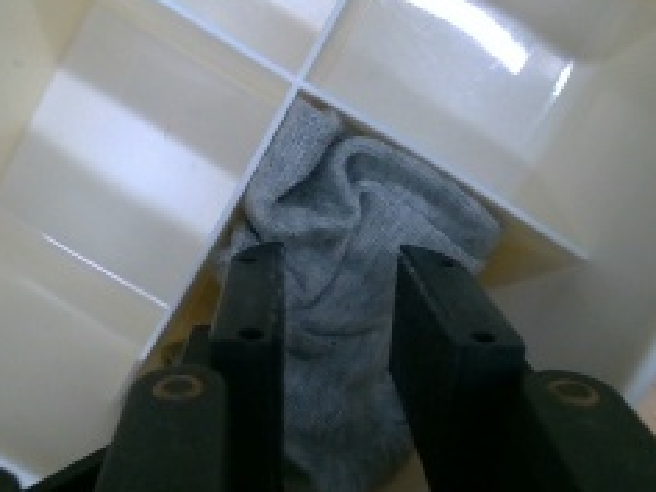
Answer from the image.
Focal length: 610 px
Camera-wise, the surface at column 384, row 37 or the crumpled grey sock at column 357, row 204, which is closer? the crumpled grey sock at column 357, row 204
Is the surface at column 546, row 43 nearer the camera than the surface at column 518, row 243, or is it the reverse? the surface at column 518, row 243
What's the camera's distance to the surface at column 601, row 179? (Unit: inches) 4.6 inches
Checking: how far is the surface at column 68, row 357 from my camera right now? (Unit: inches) 4.5 inches
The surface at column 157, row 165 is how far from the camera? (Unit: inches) 5.8 inches
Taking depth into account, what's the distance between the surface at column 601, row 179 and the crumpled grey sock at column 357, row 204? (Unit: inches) 1.9 inches
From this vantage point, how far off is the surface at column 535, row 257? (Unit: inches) 4.0 inches
